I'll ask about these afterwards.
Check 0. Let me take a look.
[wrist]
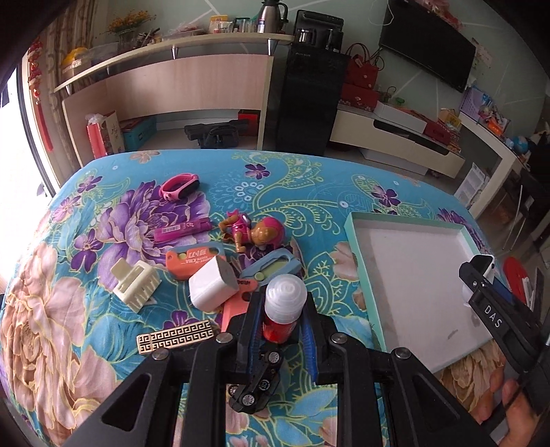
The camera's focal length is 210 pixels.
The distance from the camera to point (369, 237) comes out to 29.7 centimeters.
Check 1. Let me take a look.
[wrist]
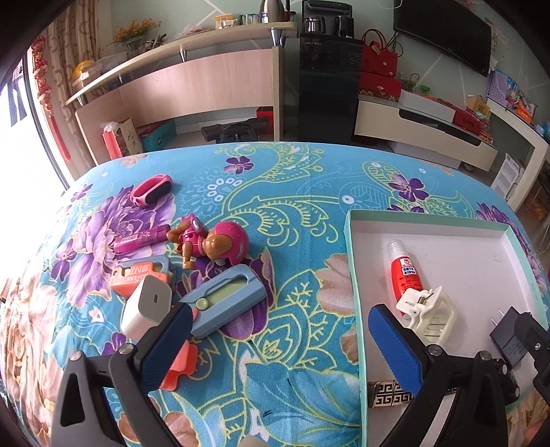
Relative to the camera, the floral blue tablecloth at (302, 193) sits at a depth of 24.8 centimeters.
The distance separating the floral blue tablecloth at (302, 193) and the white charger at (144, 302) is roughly 20.3 centimeters.
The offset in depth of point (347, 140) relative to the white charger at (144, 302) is 98.2 centimeters.
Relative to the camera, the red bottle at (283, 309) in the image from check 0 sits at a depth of 9.0 centimeters.
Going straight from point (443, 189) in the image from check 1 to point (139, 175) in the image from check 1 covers 51.8 centimeters.
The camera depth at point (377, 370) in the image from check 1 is 12.7 centimeters.
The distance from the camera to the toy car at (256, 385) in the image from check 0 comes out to 13.6 centimeters.
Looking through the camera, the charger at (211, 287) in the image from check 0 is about 18.5 centimeters away.
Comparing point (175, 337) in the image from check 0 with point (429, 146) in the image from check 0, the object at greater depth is point (429, 146) in the image from check 0.
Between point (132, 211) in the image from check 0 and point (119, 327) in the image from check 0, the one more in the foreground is point (119, 327) in the image from check 0.
